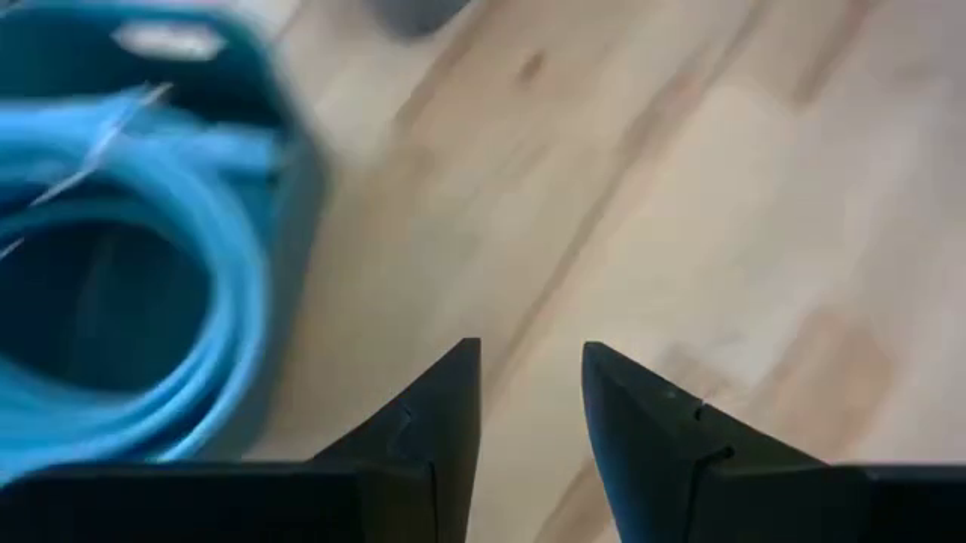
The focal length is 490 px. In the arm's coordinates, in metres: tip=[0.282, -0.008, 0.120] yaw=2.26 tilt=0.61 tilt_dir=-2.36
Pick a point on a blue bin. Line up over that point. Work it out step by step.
Blue bin: pixel (106, 285)
Spot straight below the gripper: (527, 386)
Gap right in the picture ~ -0.193 m
Gap up in the picture ~ 0.044 m
Picture right, in the arm's axes = (cos(yaw), sin(yaw)) = (cos(2.26), sin(2.26)) = (-0.636, 0.772)
Picture up, in the arm's axes = (-sin(yaw), cos(yaw)) = (-0.772, -0.636)
Move = gap right * picture right + gap up * picture up = -0.193 * (-0.636, 0.772) + 0.044 * (-0.772, -0.636) = (0.089, -0.177) m
Goal = tip + move = (0.282, -0.008) + (0.089, -0.177) = (0.371, -0.185) m
Length of the move = sqrt(0.089**2 + (-0.177)**2) = 0.198 m
Lined up before the move (within 0.02 m)? 0.198 >= 0.02, so no
